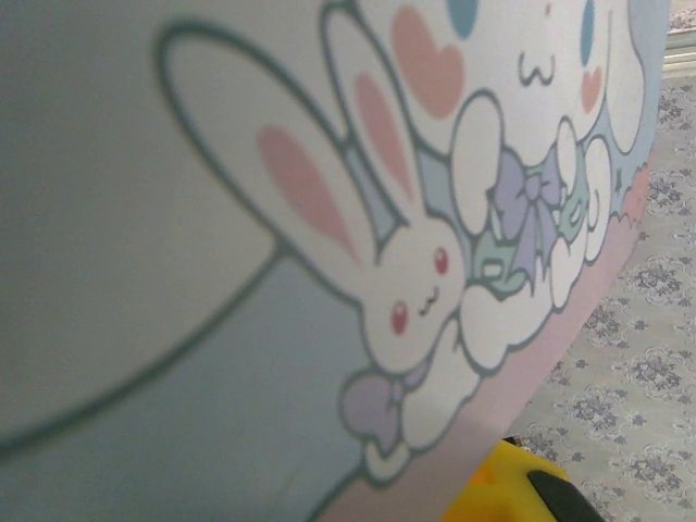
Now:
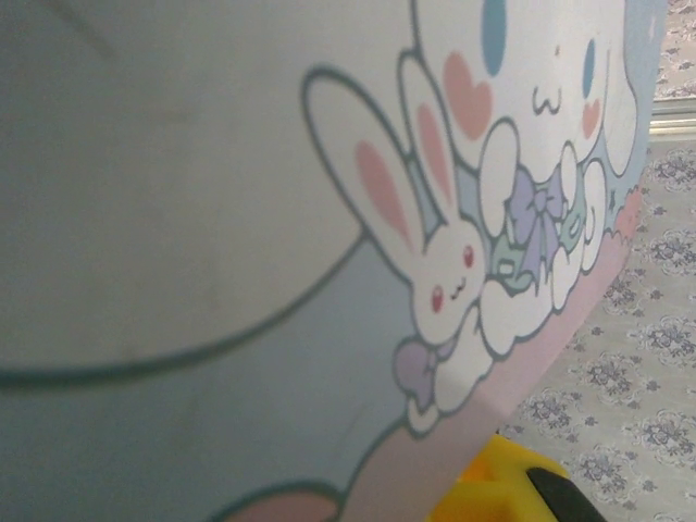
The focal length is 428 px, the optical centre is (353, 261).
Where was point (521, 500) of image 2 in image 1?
on the gripper
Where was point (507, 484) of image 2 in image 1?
on the gripper
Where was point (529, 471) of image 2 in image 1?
on the gripper
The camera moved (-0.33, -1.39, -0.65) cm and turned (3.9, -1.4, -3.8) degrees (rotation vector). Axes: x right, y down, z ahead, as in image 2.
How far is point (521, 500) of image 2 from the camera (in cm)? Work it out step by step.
Match in image 1: it moves with the camera, so can't triangulate
Estimated depth ≈ 5.6 cm
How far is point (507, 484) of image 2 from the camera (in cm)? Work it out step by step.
Match in image 1: it moves with the camera, so can't triangulate
Estimated depth ≈ 5.9 cm
